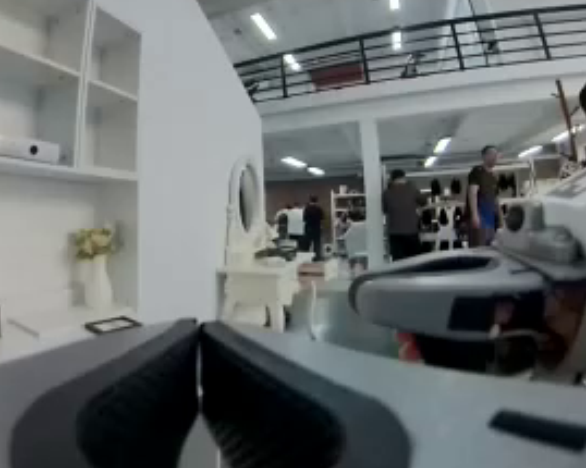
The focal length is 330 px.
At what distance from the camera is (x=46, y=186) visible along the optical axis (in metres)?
0.954

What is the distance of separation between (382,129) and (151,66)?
4.136 m

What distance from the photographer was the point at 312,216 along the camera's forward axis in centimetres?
641.0

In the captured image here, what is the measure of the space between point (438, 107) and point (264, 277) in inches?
142.98

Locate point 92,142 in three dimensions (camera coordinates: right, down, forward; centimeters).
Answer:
(-80.8, -35.2, 113.2)

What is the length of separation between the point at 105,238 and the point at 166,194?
2.070 ft

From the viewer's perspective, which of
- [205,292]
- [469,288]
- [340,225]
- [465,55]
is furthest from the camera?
[340,225]

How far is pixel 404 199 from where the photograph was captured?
424.9 cm

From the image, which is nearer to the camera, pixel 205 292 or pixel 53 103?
pixel 53 103

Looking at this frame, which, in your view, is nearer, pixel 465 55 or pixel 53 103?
pixel 53 103

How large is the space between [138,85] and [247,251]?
4.998ft

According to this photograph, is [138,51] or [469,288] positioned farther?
[138,51]

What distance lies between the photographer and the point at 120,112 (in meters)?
1.101

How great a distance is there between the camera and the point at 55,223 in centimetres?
100.7

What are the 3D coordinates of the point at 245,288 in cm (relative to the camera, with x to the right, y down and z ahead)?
(-30.7, 36.6, 220.4)

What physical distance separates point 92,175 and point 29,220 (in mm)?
299

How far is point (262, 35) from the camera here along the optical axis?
5345 millimetres

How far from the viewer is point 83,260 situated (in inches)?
41.05

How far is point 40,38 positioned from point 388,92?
439.1 centimetres

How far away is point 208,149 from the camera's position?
2079 millimetres

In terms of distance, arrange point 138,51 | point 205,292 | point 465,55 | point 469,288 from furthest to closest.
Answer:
1. point 465,55
2. point 205,292
3. point 138,51
4. point 469,288

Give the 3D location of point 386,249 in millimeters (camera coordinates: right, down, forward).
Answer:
(1272, 223, 4639)

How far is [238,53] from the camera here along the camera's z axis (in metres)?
5.600
